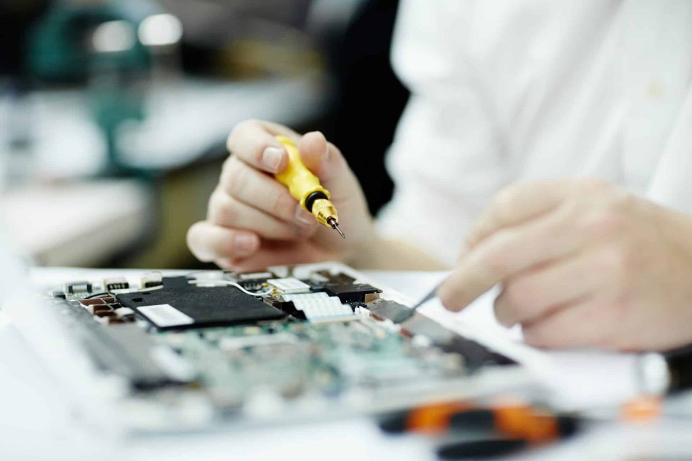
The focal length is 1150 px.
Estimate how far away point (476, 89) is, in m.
0.753
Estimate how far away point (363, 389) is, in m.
0.368
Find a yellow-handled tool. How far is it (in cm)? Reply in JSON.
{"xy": [307, 188], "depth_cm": 51.6}
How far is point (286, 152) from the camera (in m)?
0.539
